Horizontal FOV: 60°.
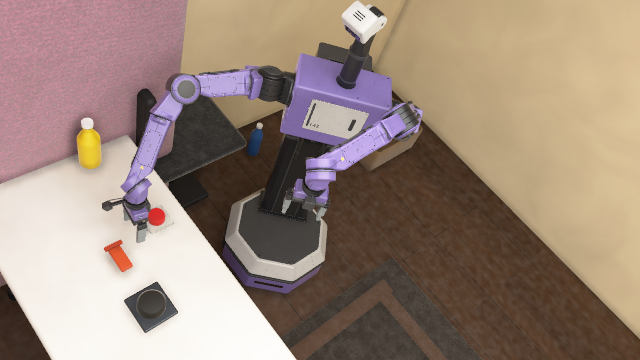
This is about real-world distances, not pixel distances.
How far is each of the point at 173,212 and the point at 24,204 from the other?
0.483 meters

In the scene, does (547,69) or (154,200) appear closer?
(154,200)

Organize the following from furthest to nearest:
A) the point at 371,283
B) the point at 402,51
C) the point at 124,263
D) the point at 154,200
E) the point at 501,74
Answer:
the point at 402,51, the point at 501,74, the point at 371,283, the point at 154,200, the point at 124,263

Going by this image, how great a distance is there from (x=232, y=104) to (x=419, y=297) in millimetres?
1453

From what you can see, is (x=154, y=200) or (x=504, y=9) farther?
(x=504, y=9)

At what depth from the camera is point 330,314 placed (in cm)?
277.1

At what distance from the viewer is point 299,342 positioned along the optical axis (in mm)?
2636

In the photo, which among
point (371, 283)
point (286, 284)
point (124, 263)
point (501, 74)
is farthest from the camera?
point (501, 74)

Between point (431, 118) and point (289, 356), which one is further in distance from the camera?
point (431, 118)

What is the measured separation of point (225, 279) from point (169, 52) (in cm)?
80.9

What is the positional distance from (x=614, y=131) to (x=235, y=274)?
204.4cm

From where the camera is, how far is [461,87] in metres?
3.445

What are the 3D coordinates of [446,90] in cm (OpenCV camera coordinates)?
(80.2, -56.8, 354.1)

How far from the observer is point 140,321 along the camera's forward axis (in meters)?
1.734

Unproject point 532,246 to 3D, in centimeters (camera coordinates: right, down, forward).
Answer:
(130.0, 40.7, 341.7)

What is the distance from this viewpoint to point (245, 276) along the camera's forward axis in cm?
264.1

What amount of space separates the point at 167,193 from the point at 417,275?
1.573 m

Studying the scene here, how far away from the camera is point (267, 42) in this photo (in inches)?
111.89

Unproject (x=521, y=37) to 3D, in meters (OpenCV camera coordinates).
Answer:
(1.087, -0.769, 3.013)

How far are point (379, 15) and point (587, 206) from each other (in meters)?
2.102

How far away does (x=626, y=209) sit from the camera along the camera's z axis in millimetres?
2969

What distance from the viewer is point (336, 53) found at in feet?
6.512

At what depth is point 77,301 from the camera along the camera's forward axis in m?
1.731
